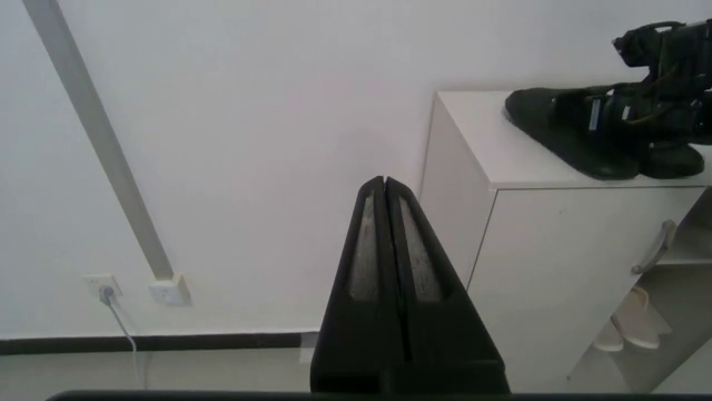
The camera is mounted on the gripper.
Looking at this photo, what's the depth of the white cabinet @ (478,145) (cm)?
roughly 41.9 cm
Estimate the true distance between the white cabinet @ (478,145) and the handle @ (664,246). Measure in cm.
roughly 24.8 cm
Distance of the handle @ (664,246) from the lens (cm)?
roughly 42.4 cm
Using depth, how far is the spot at (292,183) from the spot at (349,87) (cm)?
roughly 20.7 cm
